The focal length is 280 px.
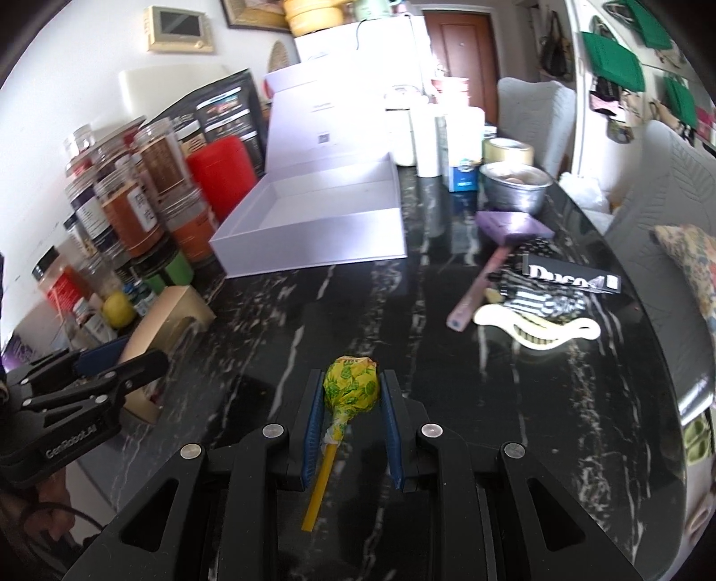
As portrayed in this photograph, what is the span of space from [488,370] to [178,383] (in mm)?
279

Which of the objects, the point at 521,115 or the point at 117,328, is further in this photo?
the point at 521,115

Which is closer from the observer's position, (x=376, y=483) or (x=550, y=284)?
(x=376, y=483)

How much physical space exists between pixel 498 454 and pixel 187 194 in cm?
41.1

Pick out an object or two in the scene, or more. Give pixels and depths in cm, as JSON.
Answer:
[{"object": "metal bowl", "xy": [515, 185], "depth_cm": 26.4}, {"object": "black card", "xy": [571, 277], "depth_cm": 18.2}, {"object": "purple brush", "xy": [512, 225], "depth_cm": 25.1}, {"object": "checkered cloth", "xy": [542, 297], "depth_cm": 17.0}, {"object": "lollipop", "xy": [351, 386], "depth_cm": 10.6}, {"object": "cream comb", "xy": [536, 329], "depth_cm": 17.3}]

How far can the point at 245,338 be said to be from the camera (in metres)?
0.252

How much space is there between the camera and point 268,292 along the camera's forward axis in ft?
0.959

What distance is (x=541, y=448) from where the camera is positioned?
5.17 inches

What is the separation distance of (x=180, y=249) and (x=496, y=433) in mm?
415

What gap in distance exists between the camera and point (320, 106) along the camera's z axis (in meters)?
0.422

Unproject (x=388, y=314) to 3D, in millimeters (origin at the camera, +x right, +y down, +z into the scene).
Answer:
(32, 8, 239)

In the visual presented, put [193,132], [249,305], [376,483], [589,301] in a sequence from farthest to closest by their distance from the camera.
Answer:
[193,132] → [249,305] → [589,301] → [376,483]

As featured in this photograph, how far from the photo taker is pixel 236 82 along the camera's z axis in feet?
1.163

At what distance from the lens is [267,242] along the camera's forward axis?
28.9cm

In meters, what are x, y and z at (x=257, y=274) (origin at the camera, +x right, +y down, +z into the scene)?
(-0.116, -0.038, 0.322)

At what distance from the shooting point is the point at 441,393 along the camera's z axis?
0.179 m

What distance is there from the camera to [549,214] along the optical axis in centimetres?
30.4

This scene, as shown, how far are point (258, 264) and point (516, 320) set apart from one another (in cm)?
27.5
